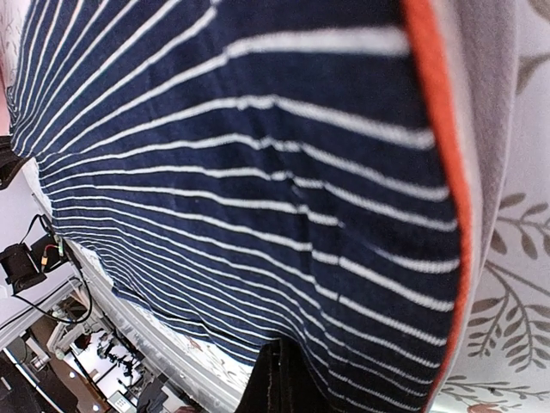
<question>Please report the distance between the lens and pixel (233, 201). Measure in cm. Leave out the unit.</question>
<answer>6.6</answer>
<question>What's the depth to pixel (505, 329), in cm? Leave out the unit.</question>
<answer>4.2</answer>
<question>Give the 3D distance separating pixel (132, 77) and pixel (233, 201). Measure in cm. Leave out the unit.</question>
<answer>4.0</answer>
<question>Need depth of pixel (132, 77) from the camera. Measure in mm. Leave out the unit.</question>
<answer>61</answer>
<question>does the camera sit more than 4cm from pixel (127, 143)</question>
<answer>Yes</answer>
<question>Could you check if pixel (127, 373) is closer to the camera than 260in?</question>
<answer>Yes</answer>
